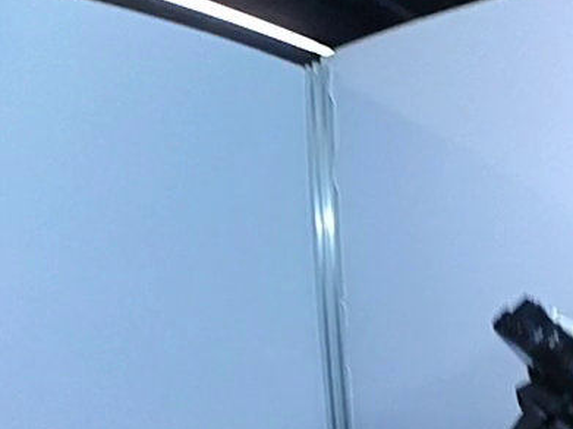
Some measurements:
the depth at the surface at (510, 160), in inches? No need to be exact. 25 in
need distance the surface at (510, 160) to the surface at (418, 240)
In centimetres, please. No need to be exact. 19 cm
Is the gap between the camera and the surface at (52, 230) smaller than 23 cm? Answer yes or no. no
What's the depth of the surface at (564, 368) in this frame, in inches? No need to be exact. 8 in
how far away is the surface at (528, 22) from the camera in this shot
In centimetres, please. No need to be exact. 61 cm
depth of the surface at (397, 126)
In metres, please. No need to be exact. 0.77 m
